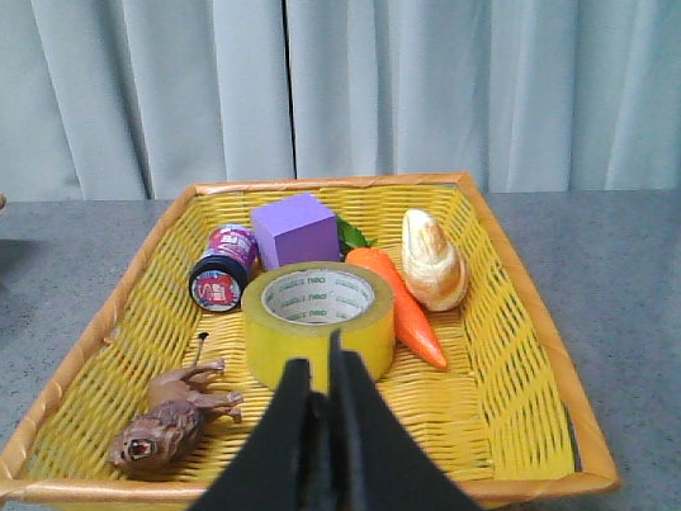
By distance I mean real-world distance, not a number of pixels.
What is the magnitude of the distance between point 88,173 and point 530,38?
549 millimetres

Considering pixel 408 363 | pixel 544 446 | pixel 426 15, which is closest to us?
pixel 544 446

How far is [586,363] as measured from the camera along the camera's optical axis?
470mm

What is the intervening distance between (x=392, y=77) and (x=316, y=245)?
27.4 cm

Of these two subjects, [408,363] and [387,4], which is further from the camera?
[387,4]

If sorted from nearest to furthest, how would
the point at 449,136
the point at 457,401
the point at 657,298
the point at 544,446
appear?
the point at 544,446 < the point at 457,401 < the point at 657,298 < the point at 449,136

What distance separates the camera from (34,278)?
1.990ft

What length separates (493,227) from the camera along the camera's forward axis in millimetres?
508

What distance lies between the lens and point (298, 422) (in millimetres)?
89

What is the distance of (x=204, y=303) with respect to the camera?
515 mm

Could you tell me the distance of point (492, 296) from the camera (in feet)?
1.498

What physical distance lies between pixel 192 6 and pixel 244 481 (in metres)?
0.702

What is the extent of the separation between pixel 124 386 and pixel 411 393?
7.38 inches

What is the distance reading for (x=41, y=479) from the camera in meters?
0.283

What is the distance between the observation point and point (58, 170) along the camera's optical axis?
0.782m

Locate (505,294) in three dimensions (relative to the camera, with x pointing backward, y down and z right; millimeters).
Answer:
(-439, 27, 113)

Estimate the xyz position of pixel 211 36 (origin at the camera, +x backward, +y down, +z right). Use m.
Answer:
(-0.705, -0.252, -0.148)

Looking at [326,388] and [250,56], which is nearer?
[326,388]

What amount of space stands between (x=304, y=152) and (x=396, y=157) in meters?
0.112

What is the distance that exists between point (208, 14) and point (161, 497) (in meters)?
0.567

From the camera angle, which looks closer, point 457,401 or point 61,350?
point 457,401

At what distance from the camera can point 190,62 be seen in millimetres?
715

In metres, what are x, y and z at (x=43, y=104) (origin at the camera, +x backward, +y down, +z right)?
(-0.741, -0.183, -0.359)
